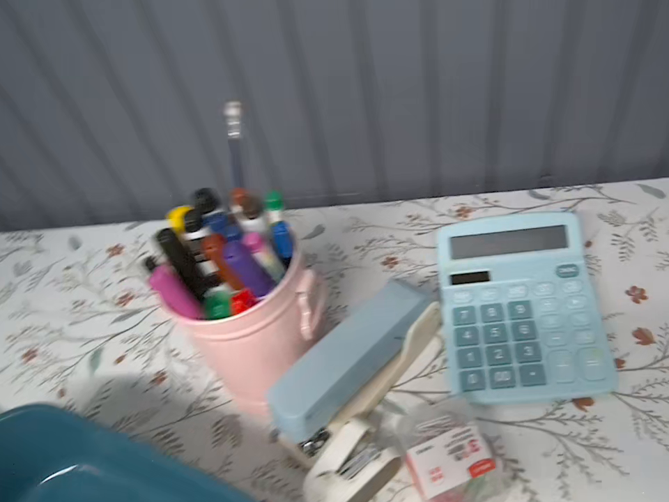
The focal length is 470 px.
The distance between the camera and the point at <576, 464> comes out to 27.8 centimetres.
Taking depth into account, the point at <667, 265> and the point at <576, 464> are 18.9 centimetres apart.
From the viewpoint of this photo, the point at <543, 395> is 30.4 centimetres away.
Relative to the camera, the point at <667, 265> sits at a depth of 36.1 centimetres.
